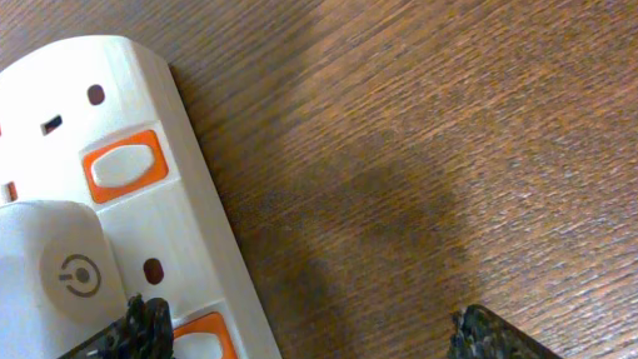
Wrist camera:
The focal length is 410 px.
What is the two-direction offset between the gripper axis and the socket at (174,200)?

To point right at the socket at (174,200), I need to shift 4.0 centimetres to the left and 1.9 centimetres up.

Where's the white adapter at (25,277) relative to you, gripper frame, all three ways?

Your fingertips get to the white adapter at (25,277) if you move the hand 5.8 centimetres to the left, 1.9 centimetres up and 0.8 centimetres back.

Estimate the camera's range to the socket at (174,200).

The camera sees the socket at (174,200) at a depth of 11.0 centimetres.

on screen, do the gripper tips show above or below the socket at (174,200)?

The gripper tips appear below the socket at (174,200) in the 2D image.

